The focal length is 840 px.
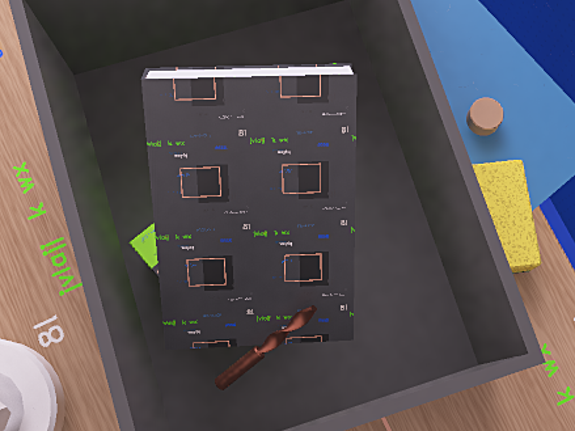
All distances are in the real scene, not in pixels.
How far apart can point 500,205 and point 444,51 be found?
174mm

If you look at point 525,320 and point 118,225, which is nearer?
point 525,320

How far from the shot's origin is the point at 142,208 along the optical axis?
2.610 ft

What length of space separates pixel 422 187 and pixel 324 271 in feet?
0.53

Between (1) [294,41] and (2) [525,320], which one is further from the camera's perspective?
(1) [294,41]

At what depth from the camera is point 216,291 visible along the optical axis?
663 mm

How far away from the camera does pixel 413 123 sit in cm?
73.2

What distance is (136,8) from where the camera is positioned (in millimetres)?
738

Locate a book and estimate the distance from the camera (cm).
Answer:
[253,201], 63.4 cm

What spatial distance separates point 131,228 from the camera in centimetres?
79.1

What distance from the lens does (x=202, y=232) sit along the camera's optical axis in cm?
64.2

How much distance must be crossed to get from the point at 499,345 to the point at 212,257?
239 mm

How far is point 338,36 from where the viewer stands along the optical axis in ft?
2.74

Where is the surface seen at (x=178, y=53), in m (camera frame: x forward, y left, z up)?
(0.830, 0.106, 0.159)

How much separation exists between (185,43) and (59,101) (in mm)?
179

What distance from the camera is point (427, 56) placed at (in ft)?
2.13

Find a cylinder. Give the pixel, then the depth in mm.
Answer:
[485,117], 796 mm

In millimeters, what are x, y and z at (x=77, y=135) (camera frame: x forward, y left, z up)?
(735, 180, 69)
